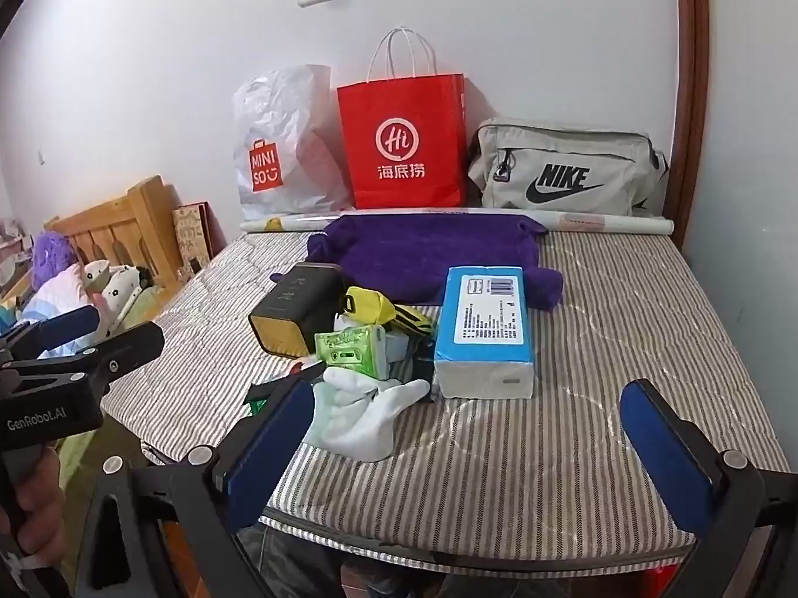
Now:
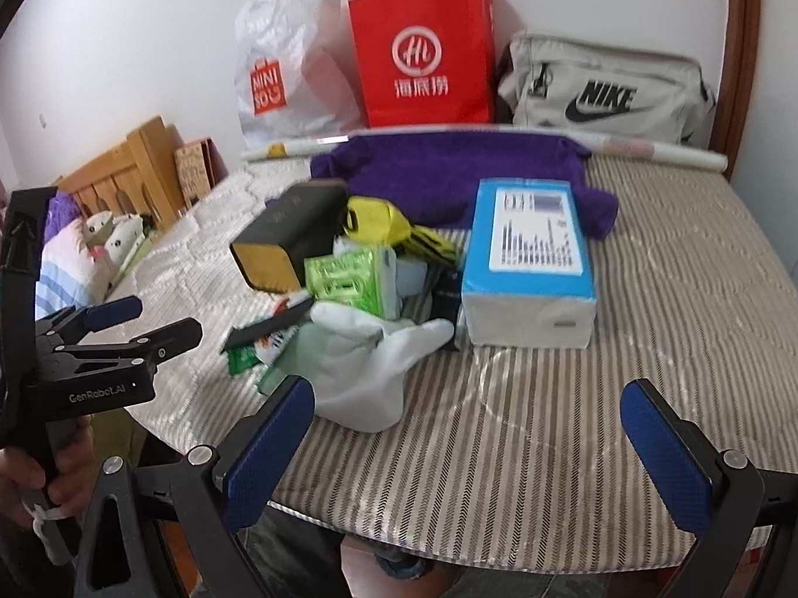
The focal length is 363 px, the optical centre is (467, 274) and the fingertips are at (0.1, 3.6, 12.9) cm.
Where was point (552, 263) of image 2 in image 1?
[501, 336]
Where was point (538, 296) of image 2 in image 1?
[490, 361]
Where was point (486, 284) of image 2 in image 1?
[452, 353]
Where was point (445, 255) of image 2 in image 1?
[422, 329]
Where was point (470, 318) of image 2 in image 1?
[441, 378]
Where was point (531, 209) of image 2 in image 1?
[488, 292]
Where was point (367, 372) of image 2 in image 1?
[366, 418]
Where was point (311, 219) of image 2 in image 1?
[315, 298]
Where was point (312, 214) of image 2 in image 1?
[316, 294]
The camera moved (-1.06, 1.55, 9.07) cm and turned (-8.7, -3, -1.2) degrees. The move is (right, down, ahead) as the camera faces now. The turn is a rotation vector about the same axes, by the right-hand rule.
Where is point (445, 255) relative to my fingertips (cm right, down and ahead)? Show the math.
Match in image 1: (422, 329)
Lens distortion: small
Without the rotation = (422, 329) rotated by (8.7, 3, 1.2) degrees = (441, 273)
Parallax in y = 273 − 255 = 18 px
Pixels from centre = 273 − 274 = -1 px
Depth = (focal length × move down − pixels from centre × move ahead) / parallax = (363 × 1.55 − (-1) × 9.07) / 18 = (562.65 − (-9.07)) / 18 = 571.72 / 18 = 31.8 cm
Right of the camera = (x − centre x) × depth / focal length = (445 − 467) × 31.8 / 363 = -1.9 cm
Down from the camera = (y − centre y) × depth / focal length = (255 − 274) × 31.8 / 363 = -1.7 cm
From the fingertips = (right, down, depth) − fingertips = (-1.9, -1.7, 31.8) − (0.1, 3.6, 12.9) = (-2.0, -5.3, 18.9) cm
Is that point where the fingertips would close? no
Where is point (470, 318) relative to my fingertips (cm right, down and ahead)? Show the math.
Match in image 1: (441, 378)
Lens distortion: too large to triangulate
Depth by eye ≈ 24.2 cm
Right of the camera = (x − centre x) × depth / focal length = (470 − 467) × 24.2 / 363 = 0.2 cm
Down from the camera = (y − centre y) × depth / focal length = (318 − 274) × 24.2 / 363 = 2.9 cm
From the fingertips = (right, down, depth) − fingertips = (0.2, 2.9, 24.2) − (0.1, 3.6, 12.9) = (0.1, -0.7, 11.3) cm
Is that point where the fingertips would close? no
